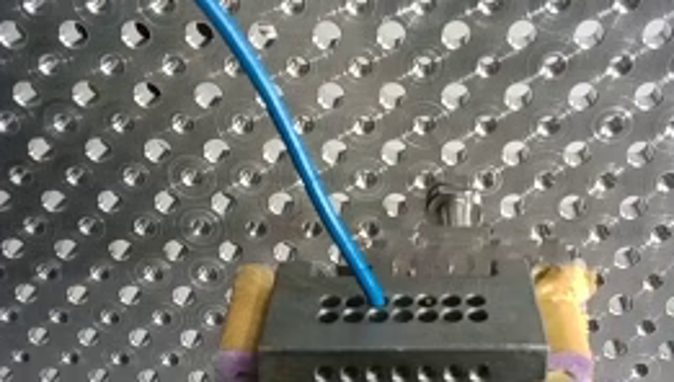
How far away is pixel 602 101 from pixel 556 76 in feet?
0.063

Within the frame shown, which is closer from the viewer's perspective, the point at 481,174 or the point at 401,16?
the point at 401,16

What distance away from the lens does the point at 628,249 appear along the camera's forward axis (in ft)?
0.951

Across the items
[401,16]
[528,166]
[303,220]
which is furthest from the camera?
[303,220]

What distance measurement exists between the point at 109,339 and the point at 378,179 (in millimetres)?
138

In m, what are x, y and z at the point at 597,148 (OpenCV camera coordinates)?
(0.093, -0.015, 0.271)

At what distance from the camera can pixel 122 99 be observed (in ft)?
0.933

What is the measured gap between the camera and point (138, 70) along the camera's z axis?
27.9cm

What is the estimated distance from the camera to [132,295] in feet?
1.077

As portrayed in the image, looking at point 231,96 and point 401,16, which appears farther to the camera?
point 231,96

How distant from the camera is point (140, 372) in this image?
0.344 metres

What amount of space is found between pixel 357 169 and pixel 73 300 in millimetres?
134

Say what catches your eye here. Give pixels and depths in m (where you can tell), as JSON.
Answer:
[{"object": "small metal fitting", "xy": [453, 205], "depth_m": 0.279}, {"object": "blue cable", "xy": [267, 91]}, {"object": "grey connector", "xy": [401, 321]}]

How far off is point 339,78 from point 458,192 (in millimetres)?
59

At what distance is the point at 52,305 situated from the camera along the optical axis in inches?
13.03

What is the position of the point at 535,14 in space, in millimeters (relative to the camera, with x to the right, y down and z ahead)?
(65, -58, 251)

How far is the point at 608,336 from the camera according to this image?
308mm

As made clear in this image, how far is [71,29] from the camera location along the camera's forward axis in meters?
0.274
